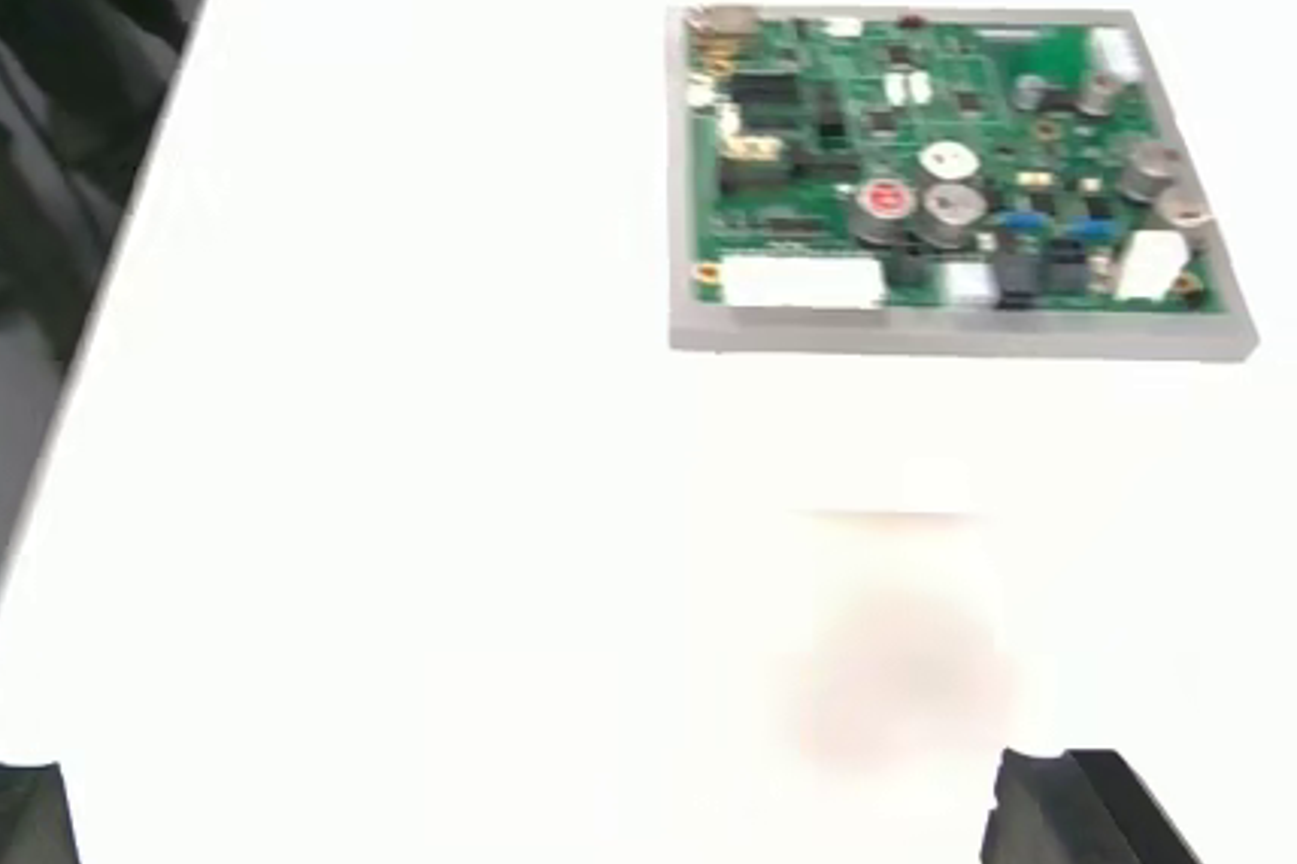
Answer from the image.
The green circuit board lies at roughly 43.8 centimeters from the camera.
The breadth of the green circuit board is about 17.8 centimeters.
